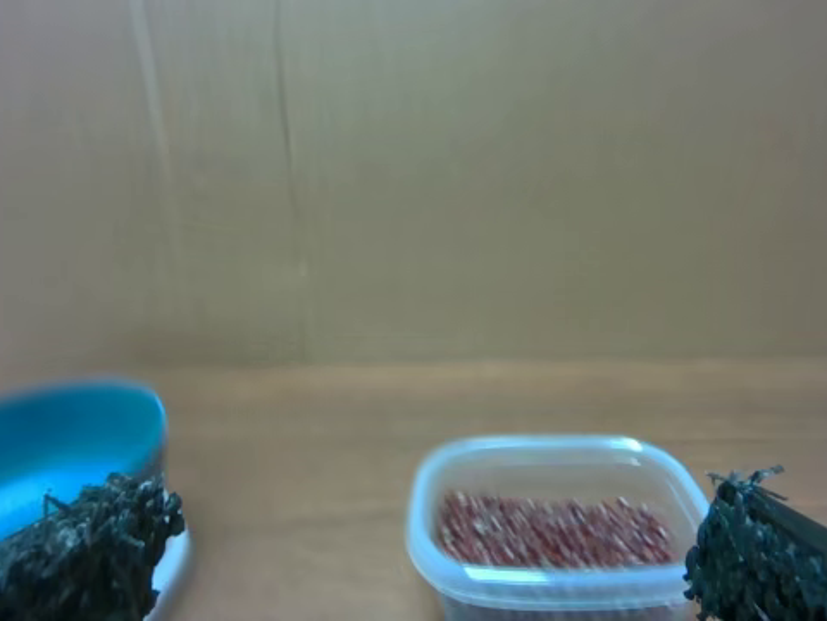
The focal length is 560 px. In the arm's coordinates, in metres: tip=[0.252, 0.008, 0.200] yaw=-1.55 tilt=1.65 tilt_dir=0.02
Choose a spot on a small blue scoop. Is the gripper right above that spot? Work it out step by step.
Small blue scoop: at (37, 442)
Spot straight below the gripper: below the picture
Error right in the picture: about -0.282 m
Error up in the picture: about 0.244 m
Picture right, in the arm's axes = (cos(yaw), sin(yaw)) = (cos(-1.55), sin(-1.55)) = (0.021, -1.000)
Picture up, in the arm's axes = (-sin(yaw), cos(yaw)) = (1.000, 0.021)
Move = error right * picture right + error up * picture up = -0.282 * (0.021, -1.000) + 0.244 * (1.000, 0.021) = (0.238, 0.287) m
New position = tip + move = (0.252, 0.008) + (0.238, 0.287) = (0.490, 0.295) m
Distance to move = sqrt(0.238^2 + 0.287^2) = 0.373 m
Lined up (within 0.02 m)? 0.373 >= 0.02, so no
